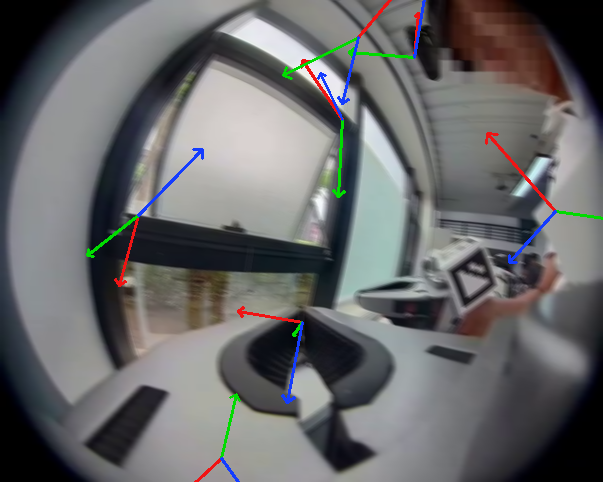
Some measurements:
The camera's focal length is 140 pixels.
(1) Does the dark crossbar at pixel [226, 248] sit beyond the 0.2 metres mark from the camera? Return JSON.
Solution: {"estimate": true}
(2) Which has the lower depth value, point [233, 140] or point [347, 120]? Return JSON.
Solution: {"estimate": "point [233, 140]"}
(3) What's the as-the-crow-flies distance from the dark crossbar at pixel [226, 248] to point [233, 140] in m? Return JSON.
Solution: {"estimate_m": 0.506}
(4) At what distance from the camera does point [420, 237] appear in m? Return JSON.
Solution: {"estimate_m": 2.322}
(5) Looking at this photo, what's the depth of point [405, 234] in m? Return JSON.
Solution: {"estimate_m": 1.790}
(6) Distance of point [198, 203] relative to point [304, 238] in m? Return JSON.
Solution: {"estimate_m": 0.627}
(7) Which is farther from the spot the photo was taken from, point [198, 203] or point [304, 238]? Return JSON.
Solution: {"estimate": "point [304, 238]"}
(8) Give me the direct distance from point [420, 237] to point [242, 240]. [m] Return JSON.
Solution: {"estimate_m": 3.163}
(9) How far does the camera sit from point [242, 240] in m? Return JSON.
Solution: {"estimate_m": 0.436}
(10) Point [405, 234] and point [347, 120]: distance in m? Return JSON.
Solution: {"estimate_m": 1.805}
